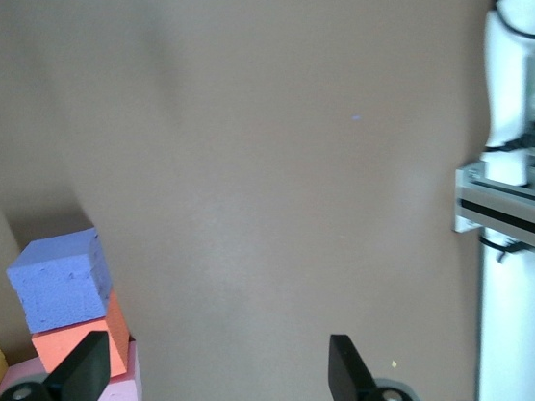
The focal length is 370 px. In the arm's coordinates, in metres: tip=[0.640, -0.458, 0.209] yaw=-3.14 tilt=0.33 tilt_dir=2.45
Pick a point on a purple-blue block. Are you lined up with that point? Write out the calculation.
Purple-blue block: pixel (60, 276)
Where the gripper would land: (177, 216)
Error right in the picture ≈ -0.097 m
Error up in the picture ≈ -0.022 m
Picture right, in the arm's axes = (cos(yaw), sin(yaw)) = (cos(-3.14), sin(-3.14)) = (-1.000, -0.002)
Picture up, in the arm's axes = (-sin(yaw), cos(yaw)) = (0.002, -1.000)
Move = error right × picture right + error up × picture up = -0.097 × (-1.000, -0.002) + (-0.022) × (0.002, -1.000) = (0.097, 0.022) m
New position = tip + move = (0.640, -0.458) + (0.097, 0.022) = (0.737, -0.436) m
Length of the move = √(0.097² + 0.022²) = 0.099 m
Lined up (within 0.02 m)? 0.099 ≥ 0.02, so no
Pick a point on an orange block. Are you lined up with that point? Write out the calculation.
Orange block: pixel (55, 343)
Where the gripper would land: (177, 216)
Error right in the picture ≈ -0.110 m
Error up in the picture ≈ -0.082 m
Picture right, in the arm's axes = (cos(yaw), sin(yaw)) = (cos(-3.14), sin(-3.14)) = (-1.000, -0.002)
Picture up, in the arm's axes = (-sin(yaw), cos(yaw)) = (0.002, -1.000)
Move = error right × picture right + error up × picture up = -0.110 × (-1.000, -0.002) + (-0.082) × (0.002, -1.000) = (0.110, 0.082) m
New position = tip + move = (0.640, -0.458) + (0.110, 0.082) = (0.750, -0.376) m
Length of the move = √(0.110² + 0.082²) = 0.137 m
Lined up (within 0.02 m)? 0.137 ≥ 0.02, so no
